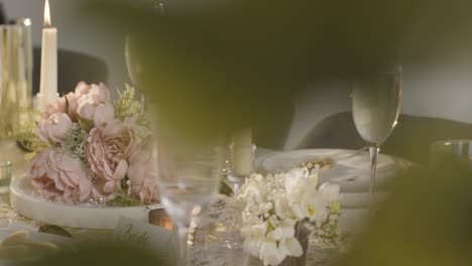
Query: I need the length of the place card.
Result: Approximately 0.09 metres.
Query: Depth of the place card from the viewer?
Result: Approximately 1.64 metres.
